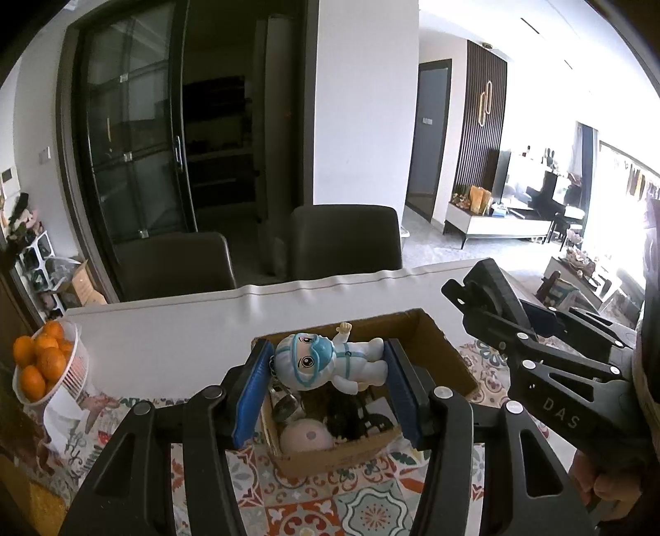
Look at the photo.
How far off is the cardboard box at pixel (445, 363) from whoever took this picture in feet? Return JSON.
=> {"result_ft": 1.0}
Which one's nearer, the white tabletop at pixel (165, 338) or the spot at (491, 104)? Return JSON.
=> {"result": "white tabletop at pixel (165, 338)"}
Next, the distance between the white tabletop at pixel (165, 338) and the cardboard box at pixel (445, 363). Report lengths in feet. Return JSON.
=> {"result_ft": 1.7}
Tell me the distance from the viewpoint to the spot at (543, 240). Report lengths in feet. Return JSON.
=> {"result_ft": 9.0}
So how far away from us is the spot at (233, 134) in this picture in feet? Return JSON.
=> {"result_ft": 8.1}
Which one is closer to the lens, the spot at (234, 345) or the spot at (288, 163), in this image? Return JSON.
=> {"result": "spot at (234, 345)"}
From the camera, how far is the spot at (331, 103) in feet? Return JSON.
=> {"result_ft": 3.5}
